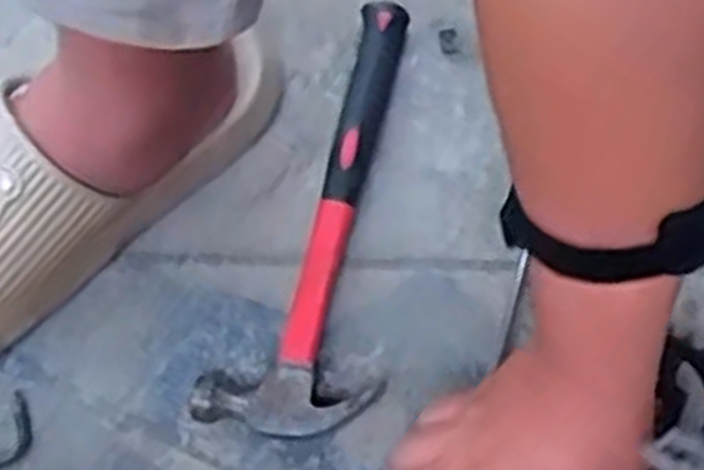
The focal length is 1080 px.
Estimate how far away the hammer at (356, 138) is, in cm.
64.7
